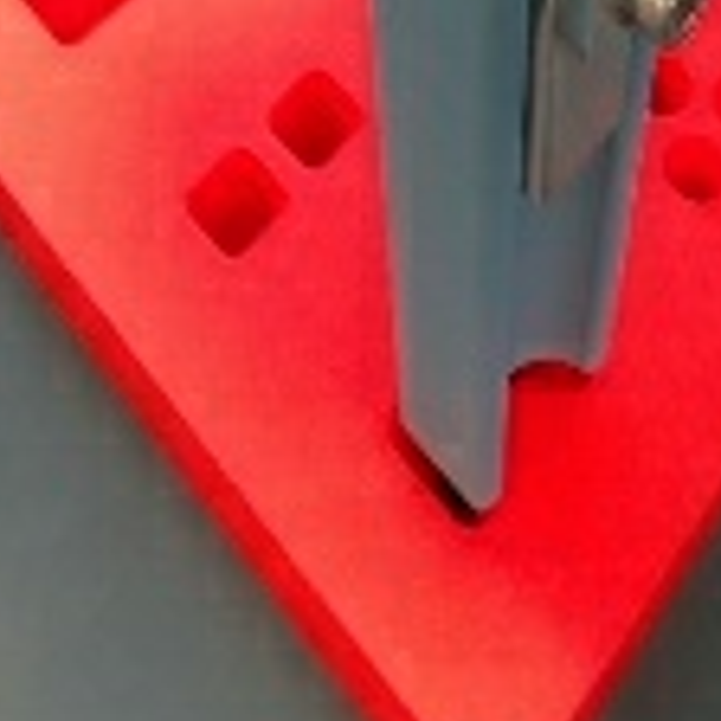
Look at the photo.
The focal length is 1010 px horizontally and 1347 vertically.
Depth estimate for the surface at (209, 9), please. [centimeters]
25.3 centimeters.
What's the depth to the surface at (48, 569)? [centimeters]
25.4 centimeters.
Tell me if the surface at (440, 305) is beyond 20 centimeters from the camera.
No.
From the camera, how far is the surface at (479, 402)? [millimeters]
172 millimeters.
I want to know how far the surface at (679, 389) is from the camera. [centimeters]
20.4 centimeters.
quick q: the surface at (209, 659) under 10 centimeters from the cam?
No.
